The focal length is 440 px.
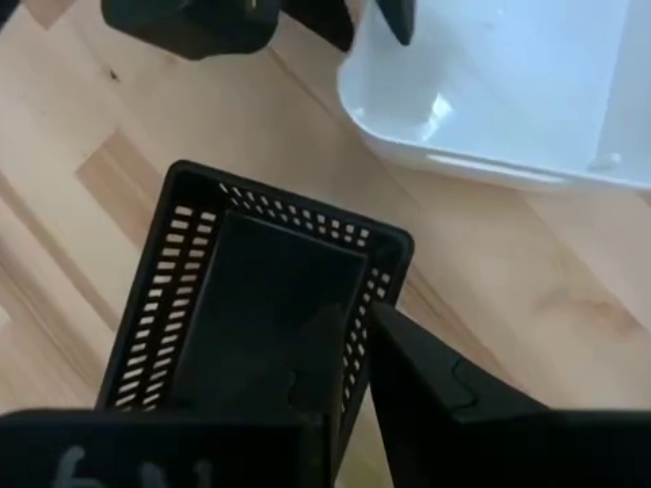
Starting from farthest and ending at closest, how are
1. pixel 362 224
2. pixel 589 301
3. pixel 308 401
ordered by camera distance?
pixel 589 301 → pixel 362 224 → pixel 308 401

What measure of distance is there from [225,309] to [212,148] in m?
0.09

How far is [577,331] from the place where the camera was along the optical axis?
0.24 m

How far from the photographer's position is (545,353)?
0.775ft

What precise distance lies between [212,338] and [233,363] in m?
0.02

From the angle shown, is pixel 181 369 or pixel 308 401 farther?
pixel 181 369

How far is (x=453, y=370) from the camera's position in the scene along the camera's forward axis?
7.0 centimetres

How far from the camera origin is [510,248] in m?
0.24

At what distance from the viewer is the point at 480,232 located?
0.24 meters

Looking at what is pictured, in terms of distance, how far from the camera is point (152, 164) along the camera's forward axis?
0.25m

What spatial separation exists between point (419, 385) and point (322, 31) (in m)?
0.19

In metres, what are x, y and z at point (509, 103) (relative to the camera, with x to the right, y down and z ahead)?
(0.097, -0.074, 0.238)

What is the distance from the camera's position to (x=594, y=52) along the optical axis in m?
0.24

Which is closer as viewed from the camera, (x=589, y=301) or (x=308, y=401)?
(x=308, y=401)

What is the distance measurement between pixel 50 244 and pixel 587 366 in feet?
1.00

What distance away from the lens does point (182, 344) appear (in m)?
0.24

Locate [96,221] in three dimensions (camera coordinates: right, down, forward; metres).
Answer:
(-0.131, -0.013, 0.249)

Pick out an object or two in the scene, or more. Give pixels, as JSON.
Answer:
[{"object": "mesh side wall", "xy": [360, 326]}]
